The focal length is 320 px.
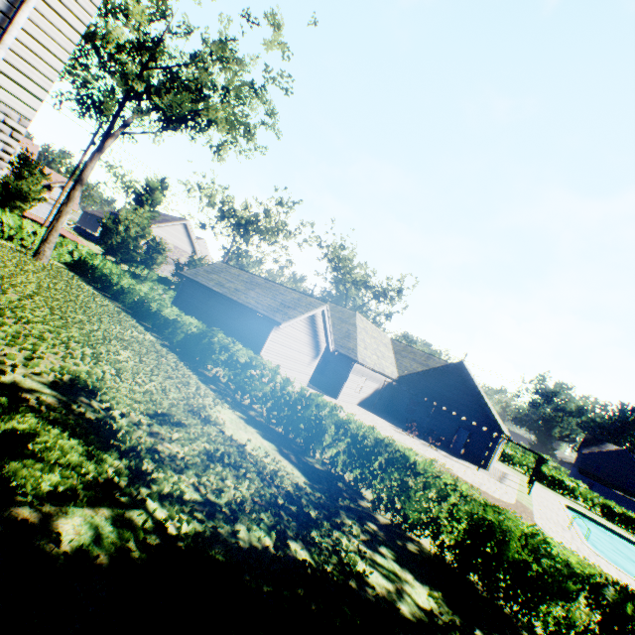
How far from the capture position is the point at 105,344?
859 cm

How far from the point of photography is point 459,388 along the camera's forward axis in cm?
2955

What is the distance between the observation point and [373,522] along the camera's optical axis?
8.01 metres

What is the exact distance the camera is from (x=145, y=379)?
28.1 ft

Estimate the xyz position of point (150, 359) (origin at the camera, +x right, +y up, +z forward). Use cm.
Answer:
(-561, -141, 1065)

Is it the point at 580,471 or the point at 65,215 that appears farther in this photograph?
the point at 580,471

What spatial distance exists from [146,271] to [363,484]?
4558 centimetres

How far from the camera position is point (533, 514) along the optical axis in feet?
60.8

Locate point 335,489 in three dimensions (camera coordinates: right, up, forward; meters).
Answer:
(0.51, -4.76, 8.77)

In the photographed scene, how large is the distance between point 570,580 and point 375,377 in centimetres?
2234

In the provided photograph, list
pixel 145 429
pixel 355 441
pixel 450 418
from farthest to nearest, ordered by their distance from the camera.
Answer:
pixel 450 418 → pixel 355 441 → pixel 145 429

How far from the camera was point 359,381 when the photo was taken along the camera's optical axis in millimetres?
26484

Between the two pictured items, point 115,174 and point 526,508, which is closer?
point 526,508

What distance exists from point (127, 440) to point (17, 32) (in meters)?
5.89

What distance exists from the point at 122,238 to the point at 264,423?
89.3 ft

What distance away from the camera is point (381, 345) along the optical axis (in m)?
34.0

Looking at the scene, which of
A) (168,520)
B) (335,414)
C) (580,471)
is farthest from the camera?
(580,471)

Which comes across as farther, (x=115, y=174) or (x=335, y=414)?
(x=115, y=174)

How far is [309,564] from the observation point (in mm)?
4750

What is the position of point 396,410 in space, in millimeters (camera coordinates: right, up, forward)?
(7938, -9336, 31953)

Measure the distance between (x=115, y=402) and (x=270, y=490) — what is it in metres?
3.46

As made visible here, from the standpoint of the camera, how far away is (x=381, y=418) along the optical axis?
2700cm

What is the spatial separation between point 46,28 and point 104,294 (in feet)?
63.6
